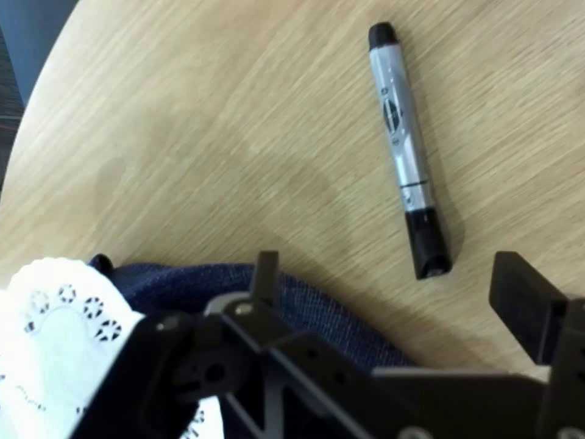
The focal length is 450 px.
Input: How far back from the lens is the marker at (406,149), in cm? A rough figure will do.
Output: 22
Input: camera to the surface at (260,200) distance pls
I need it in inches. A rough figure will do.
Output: 11
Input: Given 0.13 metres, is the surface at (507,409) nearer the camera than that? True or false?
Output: True
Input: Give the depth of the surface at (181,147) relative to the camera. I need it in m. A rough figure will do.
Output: 0.29
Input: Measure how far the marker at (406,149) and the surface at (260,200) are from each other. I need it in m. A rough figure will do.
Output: 0.10
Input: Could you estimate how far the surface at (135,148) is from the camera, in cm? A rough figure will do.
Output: 31
